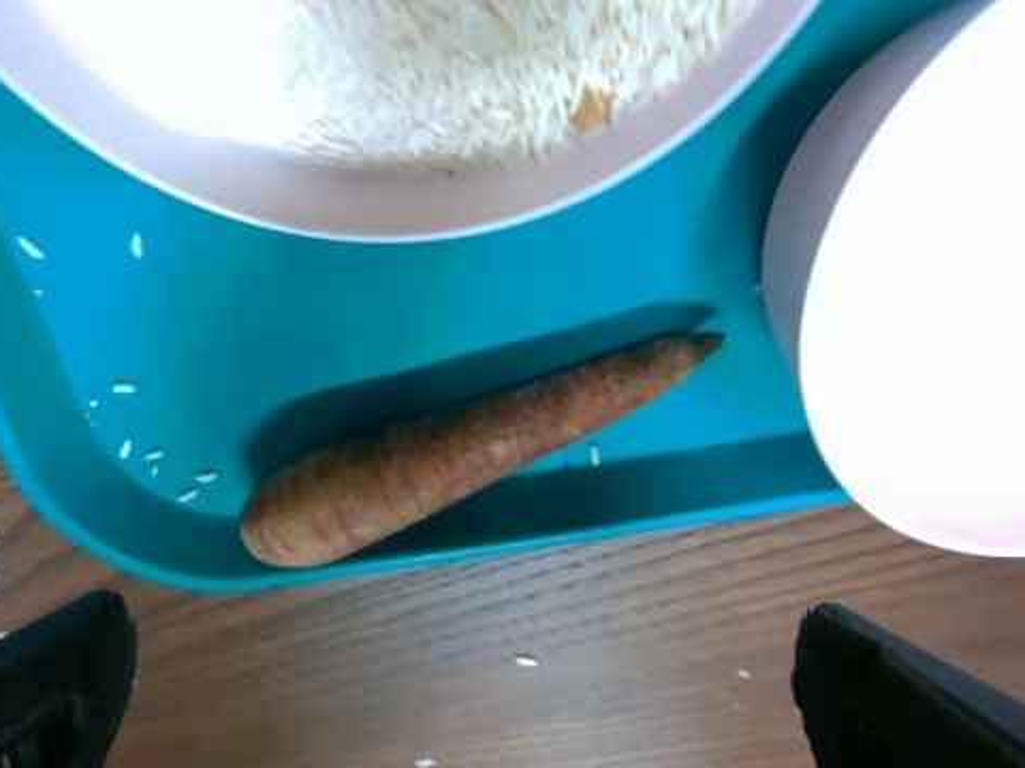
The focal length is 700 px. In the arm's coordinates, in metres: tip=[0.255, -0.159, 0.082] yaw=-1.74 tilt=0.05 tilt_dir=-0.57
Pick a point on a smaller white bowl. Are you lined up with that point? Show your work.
Smaller white bowl: pixel (979, 299)
Going straight down, the gripper lands at: (457, 381)
Gap right in the image ≈ 0.118 m
Gap up in the image ≈ 0.025 m
Image right, in the arm's axes = (cos(yaw), sin(yaw)) = (cos(-1.74), sin(-1.74)) = (-0.168, -0.986)
Image up, in the arm's axes = (-sin(yaw), cos(yaw)) = (0.986, -0.168)
Move = gap right * image right + gap up * image up = 0.118 * (-0.168, -0.986) + 0.025 * (0.986, -0.168) = (0.005, -0.121) m
Goal = tip + move = (0.255, -0.159) + (0.005, -0.121) = (0.260, -0.280) m
Length of the move = sqrt(0.005^2 + (-0.121)^2) = 0.121 m
Lined up (within 0.02 m)? 0.121 >= 0.02, so no
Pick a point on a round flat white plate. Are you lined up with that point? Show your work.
Round flat white plate: pixel (421, 197)
Going straight down, the gripper lands at: (457, 381)
Gap right in the image ≈ -0.008 m
Gap up in the image ≈ 0.047 m
Image right, in the arm's axes = (cos(yaw), sin(yaw)) = (cos(-1.74), sin(-1.74)) = (-0.168, -0.986)
Image up, in the arm's axes = (-sin(yaw), cos(yaw)) = (0.986, -0.168)
Move = gap right * image right + gap up * image up = -0.008 * (-0.168, -0.986) + 0.047 * (0.986, -0.168) = (0.048, 0.000) m
Goal = tip + move = (0.255, -0.159) + (0.048, 0.000) = (0.303, -0.159) m
Length of the move = sqrt(0.048^2 + 0.000^2) = 0.048 m
Lined up (within 0.02 m)? 0.048 >= 0.02, so no
